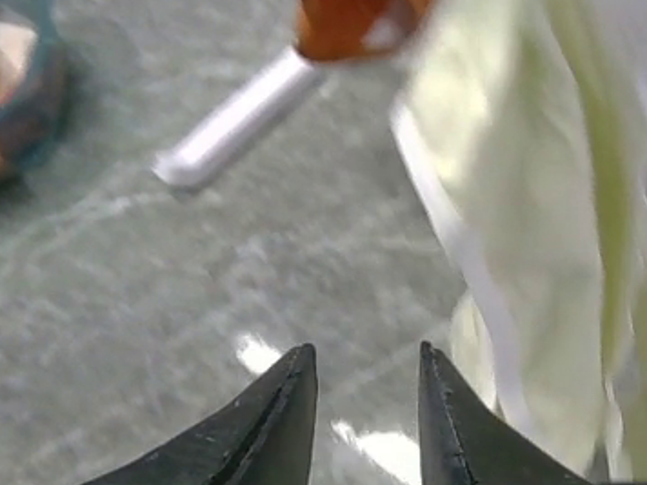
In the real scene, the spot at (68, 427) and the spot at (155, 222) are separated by 17 cm, point to point.
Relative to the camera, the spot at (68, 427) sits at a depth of 50 cm.
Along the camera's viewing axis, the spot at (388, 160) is 55 cm out.
